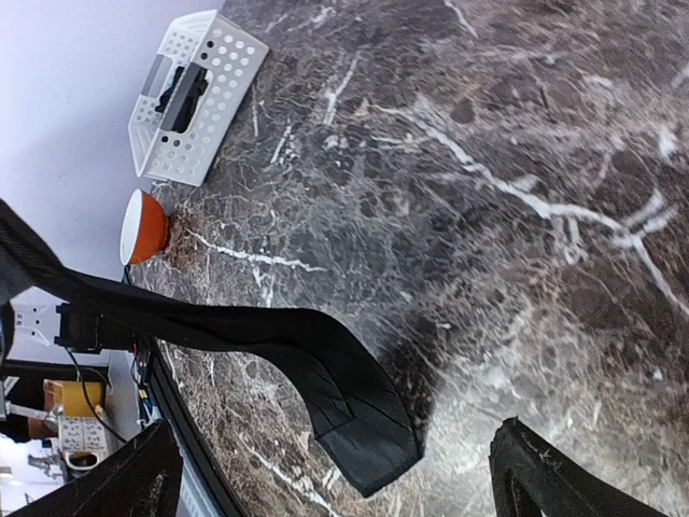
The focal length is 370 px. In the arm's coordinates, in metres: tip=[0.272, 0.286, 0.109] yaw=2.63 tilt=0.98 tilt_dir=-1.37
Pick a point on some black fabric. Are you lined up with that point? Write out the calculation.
Black fabric: pixel (360, 419)
Going straight down, the gripper lands at: (480, 397)
Offset right in the picture: about -0.071 m
Offset up in the picture: about -0.016 m
Picture right, in the arm's axes = (cos(yaw), sin(yaw)) = (cos(2.63), sin(2.63)) = (-0.872, 0.490)
Picture up, in the arm's axes = (-sin(yaw), cos(yaw)) = (-0.490, -0.872)
Move = offset right * picture right + offset up * picture up = -0.071 * (-0.872, 0.490) + (-0.016) * (-0.490, -0.872) = (0.070, -0.021) m
New position = tip + move = (0.272, 0.286) + (0.070, -0.021) = (0.342, 0.265) m
Distance to move = sqrt(0.070^2 + (-0.021)^2) = 0.073 m
Lined up (within 0.02 m)? 0.073 >= 0.02, so no
